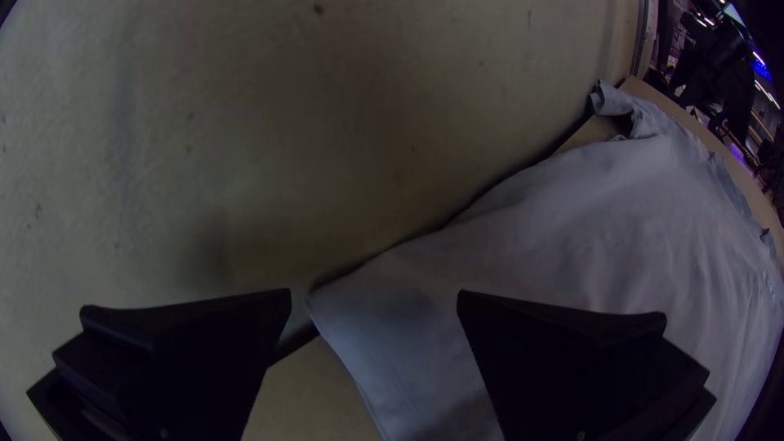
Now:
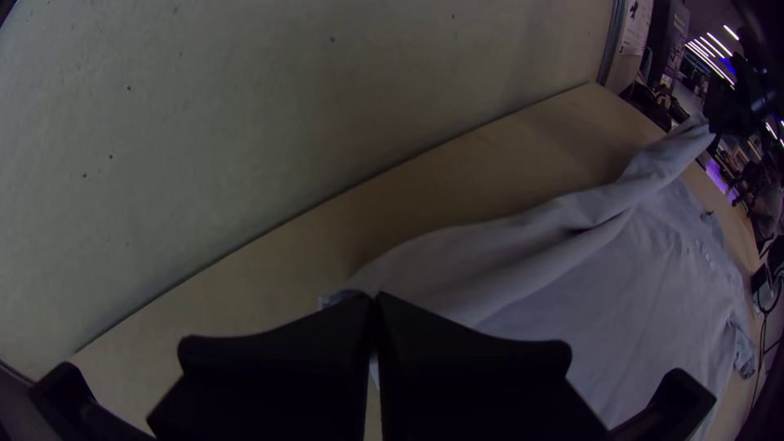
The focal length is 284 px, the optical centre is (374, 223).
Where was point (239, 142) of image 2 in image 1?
[150, 261]
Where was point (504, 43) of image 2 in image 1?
[573, 29]
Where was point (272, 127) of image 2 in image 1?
[205, 222]
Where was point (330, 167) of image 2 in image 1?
[339, 260]
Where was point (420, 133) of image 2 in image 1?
[481, 173]
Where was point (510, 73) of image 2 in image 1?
[576, 71]
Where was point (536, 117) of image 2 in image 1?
[605, 129]
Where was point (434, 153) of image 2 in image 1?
[505, 205]
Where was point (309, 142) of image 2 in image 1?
[291, 231]
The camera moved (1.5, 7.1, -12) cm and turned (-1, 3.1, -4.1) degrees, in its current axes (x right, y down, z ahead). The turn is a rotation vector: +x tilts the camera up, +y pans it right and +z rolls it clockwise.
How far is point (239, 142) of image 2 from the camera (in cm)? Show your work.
Same point in image 1: (150, 261)
Lens distortion: too large to triangulate
Depth ~ 19.8 cm
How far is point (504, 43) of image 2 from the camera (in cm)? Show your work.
Same point in image 1: (573, 29)
Lens distortion: too large to triangulate
Depth ~ 29.2 cm
